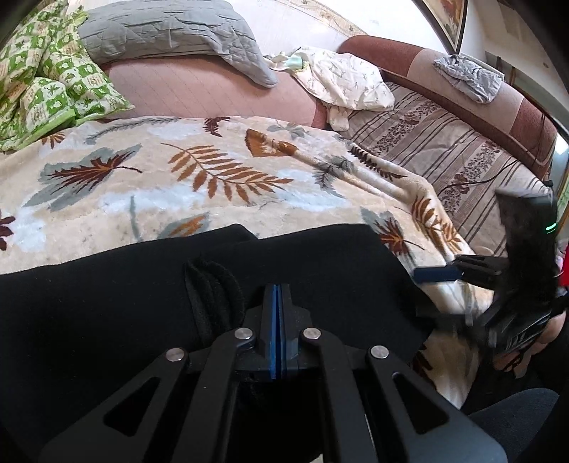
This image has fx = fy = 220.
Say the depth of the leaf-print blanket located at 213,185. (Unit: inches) ~9.0in.
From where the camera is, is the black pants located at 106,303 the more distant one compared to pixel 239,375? Yes.
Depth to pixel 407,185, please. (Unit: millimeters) ~360mm.
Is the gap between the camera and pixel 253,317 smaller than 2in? No.
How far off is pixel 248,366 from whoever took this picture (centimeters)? ~6.5cm.
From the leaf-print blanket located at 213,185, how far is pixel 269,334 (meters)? ~0.184m.
